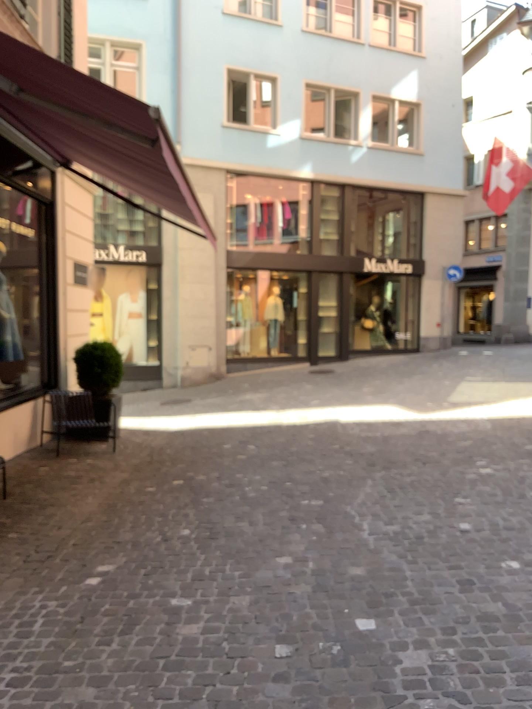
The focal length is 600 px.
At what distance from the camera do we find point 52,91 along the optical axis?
3.60 m

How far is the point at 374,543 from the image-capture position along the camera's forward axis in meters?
3.78

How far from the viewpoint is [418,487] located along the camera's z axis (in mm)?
4887

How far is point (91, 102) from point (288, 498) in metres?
3.16

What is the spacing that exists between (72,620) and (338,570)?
4.70 ft

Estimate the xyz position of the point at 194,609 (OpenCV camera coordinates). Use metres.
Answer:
(-0.37, 1.29, 3.00)

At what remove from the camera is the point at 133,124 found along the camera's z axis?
3.58 m

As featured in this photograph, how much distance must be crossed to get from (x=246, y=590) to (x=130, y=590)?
646 millimetres

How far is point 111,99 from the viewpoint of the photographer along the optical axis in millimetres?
3551

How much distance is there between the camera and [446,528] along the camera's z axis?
397 cm

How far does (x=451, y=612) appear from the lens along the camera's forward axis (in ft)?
9.24

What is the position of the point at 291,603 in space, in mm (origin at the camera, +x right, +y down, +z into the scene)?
(120, 1263, 3000)

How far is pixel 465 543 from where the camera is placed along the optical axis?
12.2ft

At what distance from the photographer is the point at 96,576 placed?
11.4ft

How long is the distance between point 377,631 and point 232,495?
2.39 metres

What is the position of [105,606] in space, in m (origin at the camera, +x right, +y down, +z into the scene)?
(-0.83, 1.31, 3.08)
